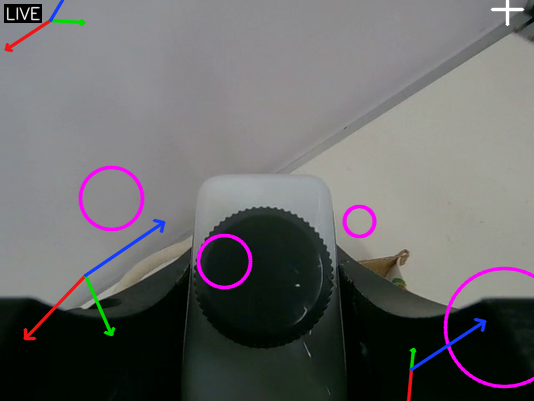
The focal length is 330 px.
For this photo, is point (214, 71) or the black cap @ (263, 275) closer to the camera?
black cap @ (263, 275)

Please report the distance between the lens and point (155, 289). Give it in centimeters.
8.6

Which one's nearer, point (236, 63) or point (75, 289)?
point (236, 63)

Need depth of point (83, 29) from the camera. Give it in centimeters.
24.2

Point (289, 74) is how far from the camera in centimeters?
38.2

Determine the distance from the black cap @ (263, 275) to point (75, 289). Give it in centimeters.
49.3

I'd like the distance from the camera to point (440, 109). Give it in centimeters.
49.0

